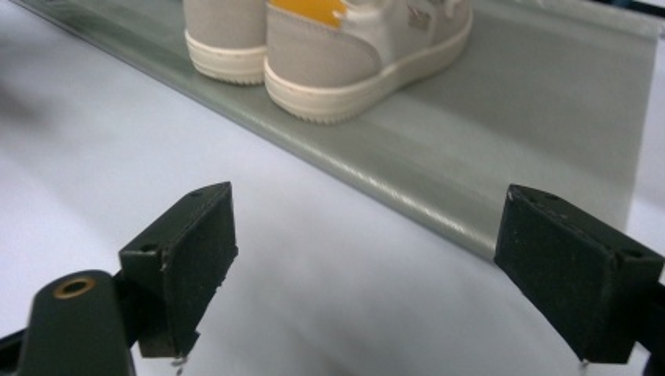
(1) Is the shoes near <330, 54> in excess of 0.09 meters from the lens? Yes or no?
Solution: Yes.
